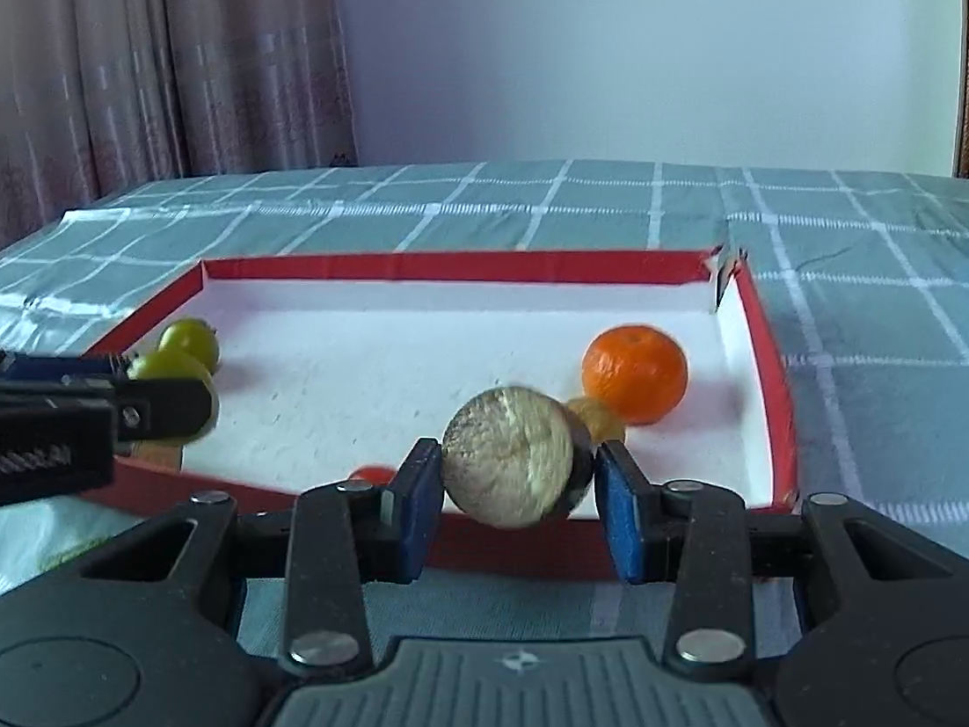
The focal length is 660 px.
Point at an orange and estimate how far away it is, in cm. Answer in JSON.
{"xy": [636, 368], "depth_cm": 25.5}
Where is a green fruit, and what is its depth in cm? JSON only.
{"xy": [191, 336], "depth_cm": 30.3}
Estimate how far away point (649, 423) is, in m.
0.263
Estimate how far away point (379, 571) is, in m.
0.090
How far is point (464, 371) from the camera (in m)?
0.311
